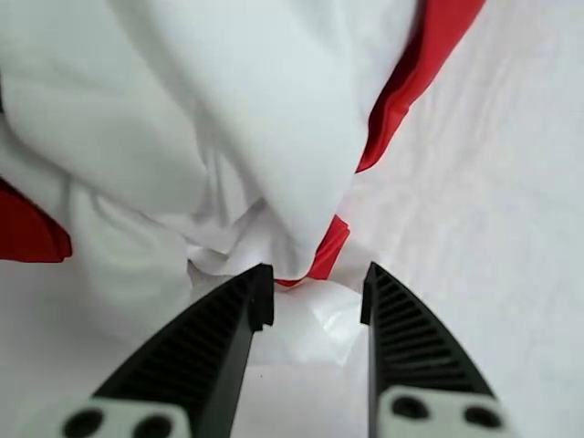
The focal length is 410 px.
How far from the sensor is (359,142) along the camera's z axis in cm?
11.8

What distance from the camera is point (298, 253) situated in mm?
121

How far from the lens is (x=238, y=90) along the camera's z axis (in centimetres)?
9.0

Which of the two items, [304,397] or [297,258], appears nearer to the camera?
[297,258]

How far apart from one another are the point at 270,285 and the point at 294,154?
0.146 ft

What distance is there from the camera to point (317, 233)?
0.393 ft

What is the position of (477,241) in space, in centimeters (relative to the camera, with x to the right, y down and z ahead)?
(7.8, 1.0, 17.2)

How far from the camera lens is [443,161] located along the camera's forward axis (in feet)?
0.524

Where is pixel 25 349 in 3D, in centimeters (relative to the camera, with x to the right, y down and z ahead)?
(-12.9, 6.4, 19.9)

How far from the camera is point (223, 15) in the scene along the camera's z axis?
85mm

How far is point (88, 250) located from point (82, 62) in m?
0.052

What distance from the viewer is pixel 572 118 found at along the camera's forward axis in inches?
6.02

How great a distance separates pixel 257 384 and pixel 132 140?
0.148 meters

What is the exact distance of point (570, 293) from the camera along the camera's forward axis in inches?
7.12

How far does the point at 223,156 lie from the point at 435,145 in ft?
0.307

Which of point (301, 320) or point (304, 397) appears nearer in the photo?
point (301, 320)

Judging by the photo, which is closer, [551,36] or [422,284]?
[551,36]

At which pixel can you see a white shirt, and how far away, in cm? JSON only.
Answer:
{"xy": [229, 109], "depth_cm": 9.1}
